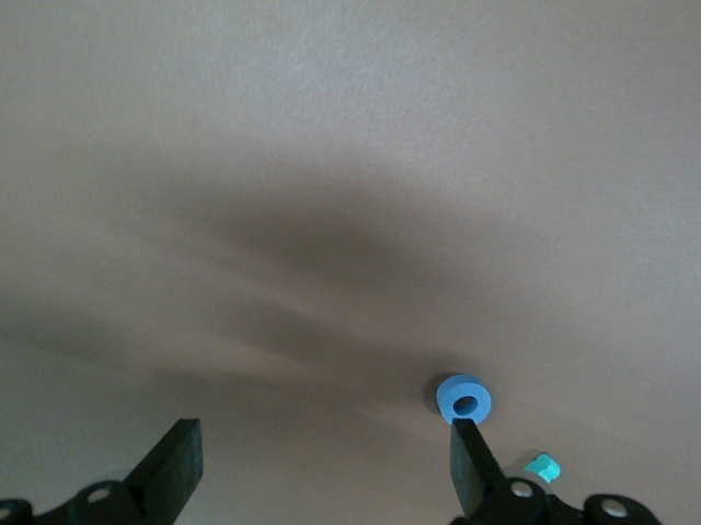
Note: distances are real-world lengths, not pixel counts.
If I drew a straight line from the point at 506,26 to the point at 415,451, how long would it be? About 19.3 cm
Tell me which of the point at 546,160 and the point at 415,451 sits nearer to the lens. The point at 546,160
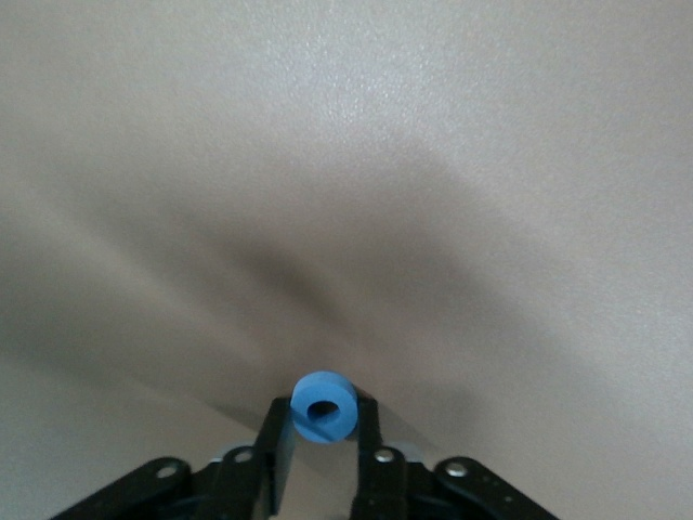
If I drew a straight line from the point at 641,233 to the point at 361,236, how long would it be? About 9.2 cm
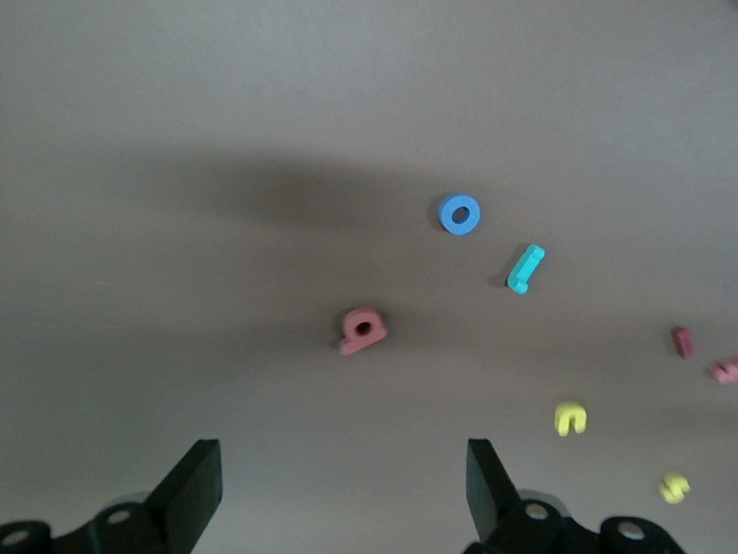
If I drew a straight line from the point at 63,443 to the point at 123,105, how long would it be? About 22.6 cm
